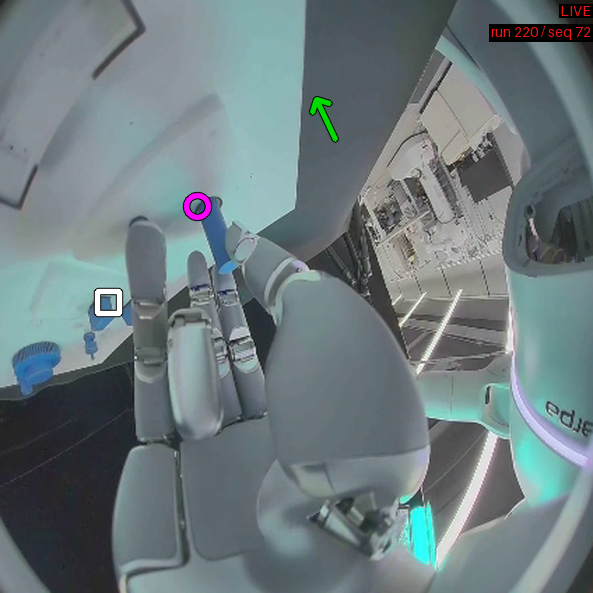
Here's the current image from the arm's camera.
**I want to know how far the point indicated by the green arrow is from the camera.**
10.2 cm.

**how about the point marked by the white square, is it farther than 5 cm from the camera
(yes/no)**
Yes.

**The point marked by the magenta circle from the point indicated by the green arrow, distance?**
10.1 cm.

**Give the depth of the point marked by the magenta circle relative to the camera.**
11.6 cm.

